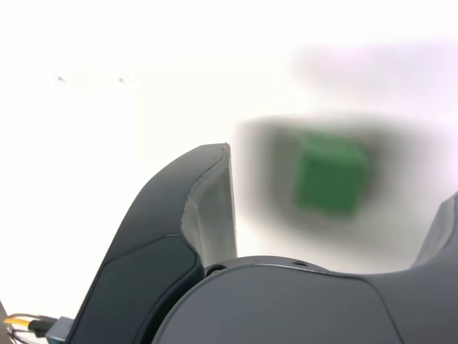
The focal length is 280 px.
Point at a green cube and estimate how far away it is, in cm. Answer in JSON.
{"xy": [333, 163], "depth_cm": 18.2}
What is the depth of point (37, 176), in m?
0.292
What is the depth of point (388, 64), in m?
0.177
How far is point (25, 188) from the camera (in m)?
0.304
